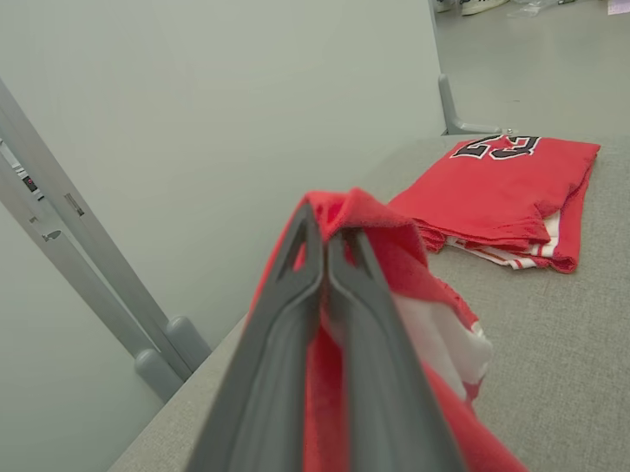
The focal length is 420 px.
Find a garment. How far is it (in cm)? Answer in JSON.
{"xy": [491, 203], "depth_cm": 44.4}
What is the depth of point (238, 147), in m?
0.736
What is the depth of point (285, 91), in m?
0.803
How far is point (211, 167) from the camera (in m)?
0.702
